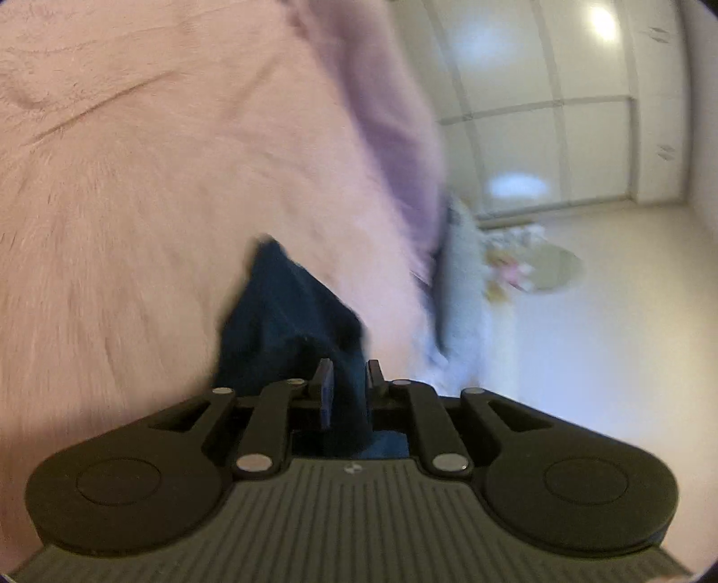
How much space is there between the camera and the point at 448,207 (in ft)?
2.35

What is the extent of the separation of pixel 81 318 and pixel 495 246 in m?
2.25

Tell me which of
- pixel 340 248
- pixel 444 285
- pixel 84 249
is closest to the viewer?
pixel 84 249

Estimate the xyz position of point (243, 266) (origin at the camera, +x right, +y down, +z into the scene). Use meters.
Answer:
(-0.085, -0.016, 0.253)

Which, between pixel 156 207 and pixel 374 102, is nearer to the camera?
pixel 156 207

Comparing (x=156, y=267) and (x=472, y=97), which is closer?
(x=156, y=267)

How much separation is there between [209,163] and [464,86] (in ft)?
6.22

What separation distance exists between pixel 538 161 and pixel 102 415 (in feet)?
7.63

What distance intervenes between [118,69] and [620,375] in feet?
6.38

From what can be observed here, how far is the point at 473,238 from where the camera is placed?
29.79 inches

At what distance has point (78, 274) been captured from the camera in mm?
121

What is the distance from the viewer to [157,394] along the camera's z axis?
0.15 m

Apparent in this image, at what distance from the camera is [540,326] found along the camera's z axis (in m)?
1.62

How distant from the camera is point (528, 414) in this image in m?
0.07

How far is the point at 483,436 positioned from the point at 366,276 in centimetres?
43.8

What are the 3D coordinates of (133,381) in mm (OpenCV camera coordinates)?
(-111, 48, 141)

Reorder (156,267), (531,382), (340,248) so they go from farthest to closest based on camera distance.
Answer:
(531,382) → (340,248) → (156,267)

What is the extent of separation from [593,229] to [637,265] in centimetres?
41.9

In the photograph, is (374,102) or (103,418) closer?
(103,418)

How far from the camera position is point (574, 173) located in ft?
5.89

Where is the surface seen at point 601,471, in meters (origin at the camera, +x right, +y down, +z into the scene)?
(0.050, 0.037, 0.046)

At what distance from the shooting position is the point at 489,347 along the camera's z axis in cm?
143.5

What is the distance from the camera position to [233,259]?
0.24 metres
